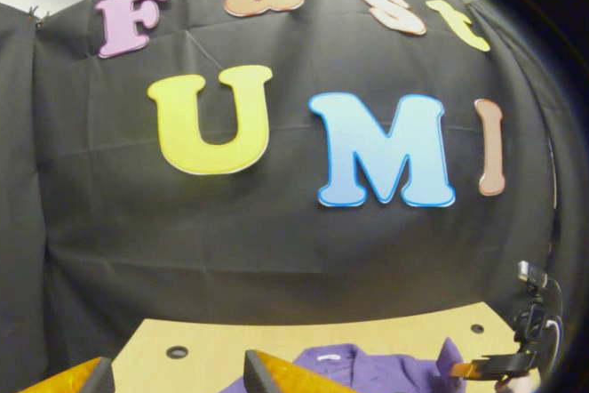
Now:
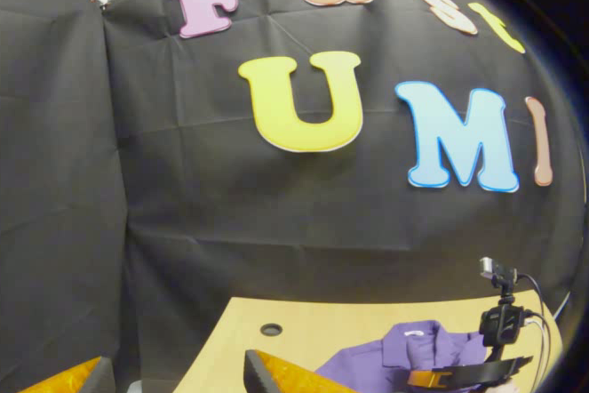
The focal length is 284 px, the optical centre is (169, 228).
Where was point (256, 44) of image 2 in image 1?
[169, 61]
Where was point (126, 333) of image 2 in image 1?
[53, 353]
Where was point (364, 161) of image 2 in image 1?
[274, 180]
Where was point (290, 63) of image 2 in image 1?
[199, 81]
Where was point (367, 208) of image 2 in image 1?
[276, 228]
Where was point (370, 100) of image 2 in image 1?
[283, 115]
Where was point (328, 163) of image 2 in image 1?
[237, 183]
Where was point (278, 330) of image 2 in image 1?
[184, 352]
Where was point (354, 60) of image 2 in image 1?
[266, 74]
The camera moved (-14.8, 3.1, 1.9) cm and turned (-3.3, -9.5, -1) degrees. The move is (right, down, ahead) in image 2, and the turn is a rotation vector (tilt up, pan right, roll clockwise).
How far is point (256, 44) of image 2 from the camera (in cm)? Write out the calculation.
Same point in image 1: (169, 61)
Lens distortion: too large to triangulate
Depth ≈ 73.6 cm
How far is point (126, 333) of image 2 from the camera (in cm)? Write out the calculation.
Same point in image 1: (53, 353)
Lens distortion: too large to triangulate
Depth ≈ 116.1 cm
